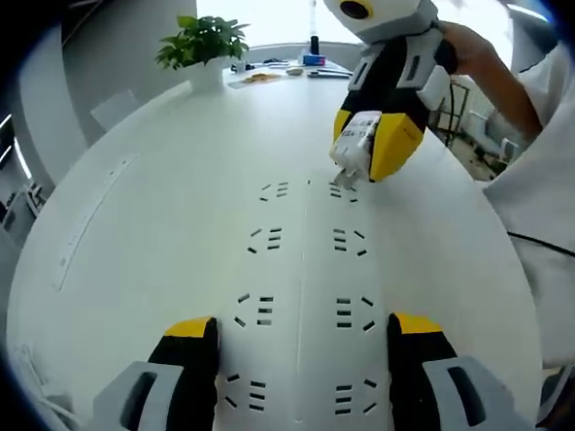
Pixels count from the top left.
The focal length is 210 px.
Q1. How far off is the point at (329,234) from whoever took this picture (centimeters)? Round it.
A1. Its depth is about 12 cm.

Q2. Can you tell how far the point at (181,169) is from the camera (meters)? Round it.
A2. Close to 0.25 m.

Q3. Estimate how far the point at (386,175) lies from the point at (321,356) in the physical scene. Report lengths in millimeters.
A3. Best guess: 113 mm.

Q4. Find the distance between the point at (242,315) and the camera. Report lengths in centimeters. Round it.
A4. Around 9 cm.

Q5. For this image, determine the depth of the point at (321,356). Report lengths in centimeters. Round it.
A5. Approximately 7 cm.

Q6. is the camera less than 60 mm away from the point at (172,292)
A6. no

